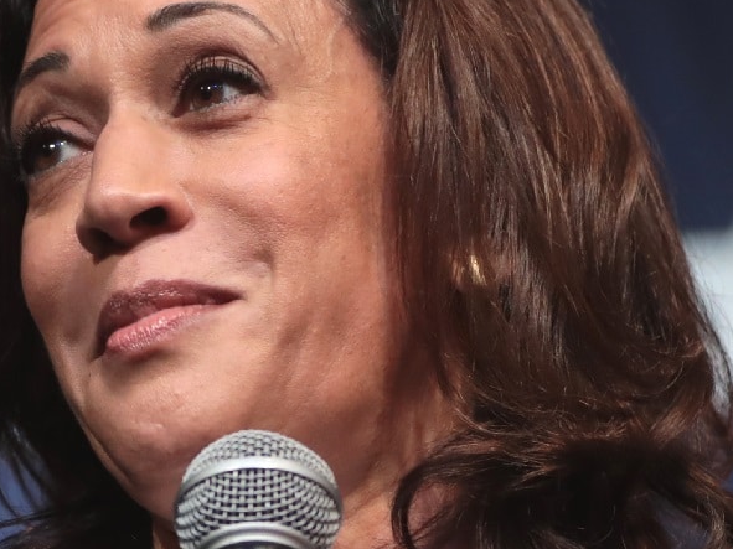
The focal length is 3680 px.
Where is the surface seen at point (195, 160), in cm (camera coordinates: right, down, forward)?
(-16, -10, 334)

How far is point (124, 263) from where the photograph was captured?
10.7 feet

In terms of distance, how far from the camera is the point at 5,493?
14.9ft

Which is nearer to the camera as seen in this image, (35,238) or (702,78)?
(35,238)

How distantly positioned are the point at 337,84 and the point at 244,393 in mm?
456

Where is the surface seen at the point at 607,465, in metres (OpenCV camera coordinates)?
(0.22, 0.18, 3.44)

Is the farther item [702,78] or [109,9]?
[702,78]

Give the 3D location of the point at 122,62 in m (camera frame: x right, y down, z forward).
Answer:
(-0.23, -0.20, 3.53)

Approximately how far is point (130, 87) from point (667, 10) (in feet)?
4.51

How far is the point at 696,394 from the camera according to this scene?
364 cm

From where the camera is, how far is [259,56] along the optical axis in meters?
3.48

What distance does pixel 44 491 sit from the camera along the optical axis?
13.6ft

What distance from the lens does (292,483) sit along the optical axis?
198 cm

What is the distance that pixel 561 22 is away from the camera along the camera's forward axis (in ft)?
12.8

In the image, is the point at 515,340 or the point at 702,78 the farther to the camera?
the point at 702,78

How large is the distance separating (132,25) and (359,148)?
0.87 ft

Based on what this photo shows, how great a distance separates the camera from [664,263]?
3.77m

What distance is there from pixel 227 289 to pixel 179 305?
4cm

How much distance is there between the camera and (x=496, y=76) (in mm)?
3669

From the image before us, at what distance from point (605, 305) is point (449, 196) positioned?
203 mm

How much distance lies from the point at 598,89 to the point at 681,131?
82 cm
